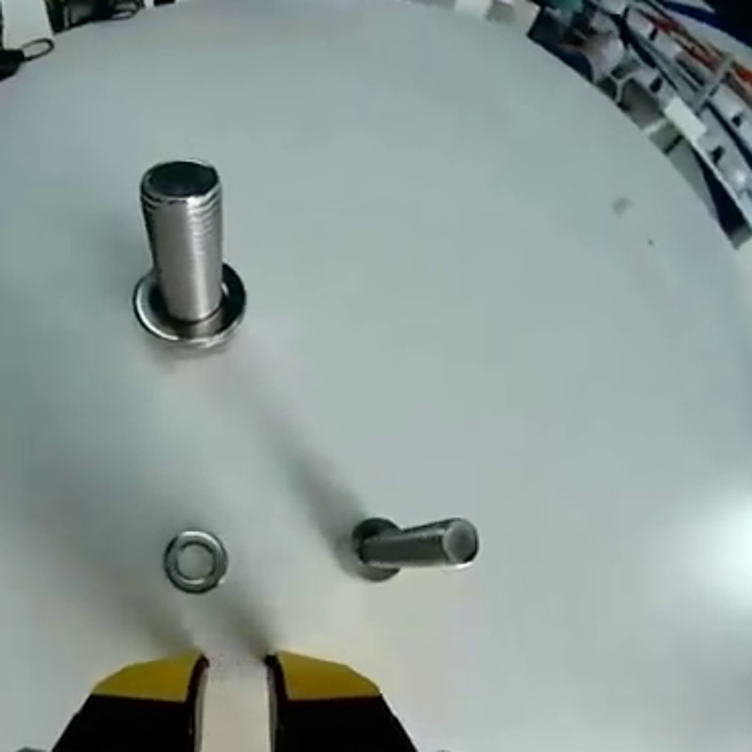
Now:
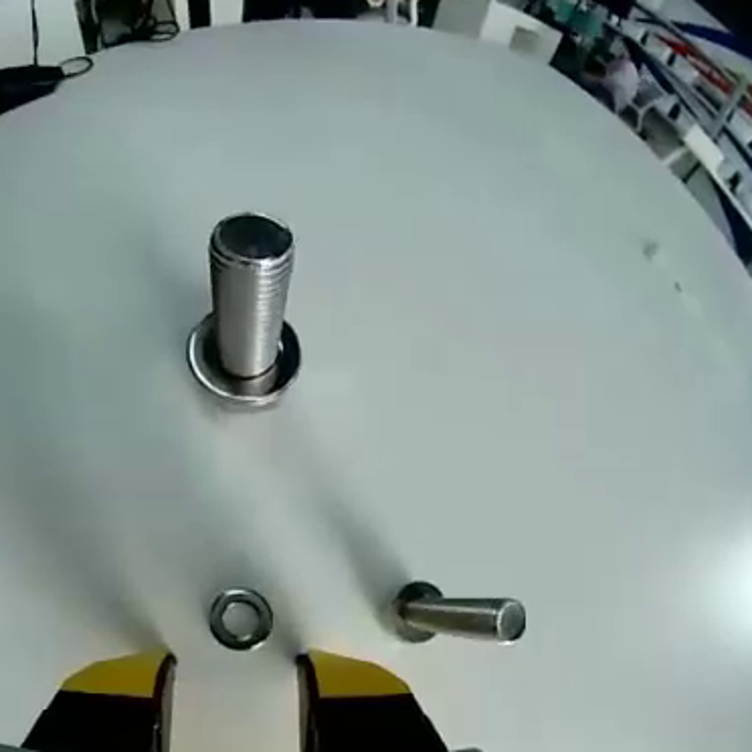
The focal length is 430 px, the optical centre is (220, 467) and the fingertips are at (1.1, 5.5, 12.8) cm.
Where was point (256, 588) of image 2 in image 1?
[211, 530]
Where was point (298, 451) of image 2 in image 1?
[248, 393]
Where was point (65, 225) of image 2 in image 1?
[23, 199]
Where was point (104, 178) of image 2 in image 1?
[61, 152]
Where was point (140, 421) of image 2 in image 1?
[93, 373]
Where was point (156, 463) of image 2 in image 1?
[110, 413]
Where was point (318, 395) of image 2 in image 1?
[267, 337]
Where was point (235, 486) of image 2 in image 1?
[188, 429]
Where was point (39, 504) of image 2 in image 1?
[3, 466]
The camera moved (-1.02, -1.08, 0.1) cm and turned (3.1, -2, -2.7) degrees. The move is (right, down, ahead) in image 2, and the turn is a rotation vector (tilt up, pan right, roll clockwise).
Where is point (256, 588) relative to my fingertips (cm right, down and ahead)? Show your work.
Match in image 1: (211, 530)
Lens distortion: small
Without the rotation = (211, 530) rotated by (-3.1, 2, 2.7) degrees = (222, 554)
Shift in x = 222 - 256 = -34 px
Pixels from centre = 222 - 220 = 2 px
Depth = (focal length * move right - pixels from centre * move ahead) / shift = (430 * (-1.02) - 2 * 0.1) / (-34) = (-438.6 - 0.2) / (-34) = -438.8 / (-34) = 12.9 cm
Right of the camera ~ 1.1 cm
Down from the camera ~ 3.8 cm
From the fingertips = (right, down, depth) - fingertips = (1.1, 3.8, 12.9) - (1.1, 5.5, 12.8) = (0.0, -1.7, 0.1) cm
Between the fingers? maybe
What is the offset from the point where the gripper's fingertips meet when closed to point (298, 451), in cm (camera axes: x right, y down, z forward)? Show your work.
Match in image 1: (248, 393)
Lens distortion: small
Without the rotation = (248, 393) rotated by (-3.1, 2, 2.7) degrees = (266, 418)
Shift in y = 418 - 451 = -33 px
Pixels from centre = 418 - 467 = -49 px
Depth = (focal length * move down - pixels from centre * move ahead) / shift = (430 * (-1.08) - (-49) * 0.1) / (-33) = (-464.4 - (-4.9)) / (-33) = -459.5 / (-33) = 13.9 cm
Right of the camera = (x - centre x) * depth / focal length = (298 - 220) * 13.9 / 430 = 2.5 cm
Down from the camera = (y - centre y) * depth / focal length = (451 - 467) * 13.9 / 430 = -0.5 cm
From the fingertips = (right, down, depth) - fingertips = (2.5, -0.5, 13.9) - (1.1, 5.5, 12.8) = (1.4, -6.0, 1.1) cm
Between the fingers? no
